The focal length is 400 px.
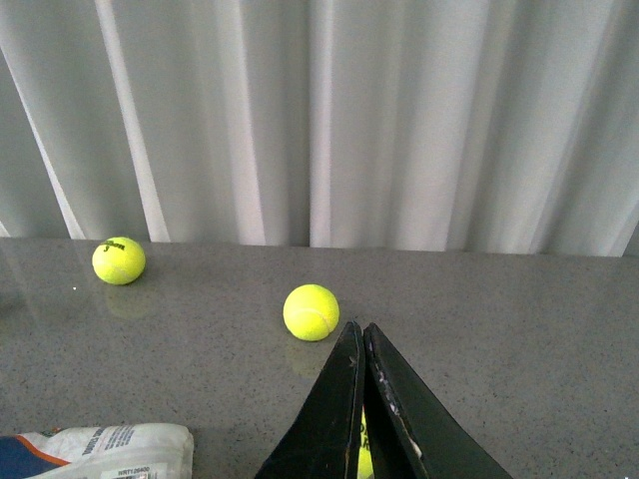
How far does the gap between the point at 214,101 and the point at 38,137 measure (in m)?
0.27

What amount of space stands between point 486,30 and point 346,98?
0.20 m

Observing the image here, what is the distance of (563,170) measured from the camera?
618mm

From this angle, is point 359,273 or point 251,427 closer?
point 251,427

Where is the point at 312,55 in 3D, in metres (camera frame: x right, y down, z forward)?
(-0.011, -0.262, 0.549)

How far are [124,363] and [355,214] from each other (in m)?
0.41

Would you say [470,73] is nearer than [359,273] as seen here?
Yes

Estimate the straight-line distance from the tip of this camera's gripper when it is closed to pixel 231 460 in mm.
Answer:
326

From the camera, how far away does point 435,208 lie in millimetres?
656

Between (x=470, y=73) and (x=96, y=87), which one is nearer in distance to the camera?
(x=470, y=73)

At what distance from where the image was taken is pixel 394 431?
68 millimetres

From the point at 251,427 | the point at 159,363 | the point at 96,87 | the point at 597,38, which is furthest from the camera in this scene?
the point at 96,87

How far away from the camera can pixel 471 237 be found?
0.72 meters

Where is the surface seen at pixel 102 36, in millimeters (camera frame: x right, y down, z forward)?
(-298, -285, 538)

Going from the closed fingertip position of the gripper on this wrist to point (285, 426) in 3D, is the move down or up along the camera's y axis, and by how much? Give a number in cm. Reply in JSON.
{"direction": "down", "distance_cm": 15.8}

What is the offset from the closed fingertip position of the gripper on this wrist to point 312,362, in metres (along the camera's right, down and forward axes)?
(-0.017, 0.117, 0.367)

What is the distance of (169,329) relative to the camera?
514 mm

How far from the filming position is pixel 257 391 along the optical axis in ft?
1.41

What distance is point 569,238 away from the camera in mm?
710

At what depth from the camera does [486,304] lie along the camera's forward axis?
56.8 centimetres

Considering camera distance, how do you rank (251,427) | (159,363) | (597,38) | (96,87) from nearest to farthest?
(251,427) < (159,363) < (597,38) < (96,87)

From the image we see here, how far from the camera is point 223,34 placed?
52.9 cm

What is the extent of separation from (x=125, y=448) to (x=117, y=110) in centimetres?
48.6

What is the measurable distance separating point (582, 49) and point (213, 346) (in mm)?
609

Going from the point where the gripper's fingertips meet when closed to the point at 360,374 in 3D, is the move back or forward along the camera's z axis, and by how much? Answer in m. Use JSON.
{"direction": "back", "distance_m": 0.020}

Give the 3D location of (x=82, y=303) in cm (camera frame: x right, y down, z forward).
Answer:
(-33.6, 8.4, 55.8)

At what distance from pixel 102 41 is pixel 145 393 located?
470 mm
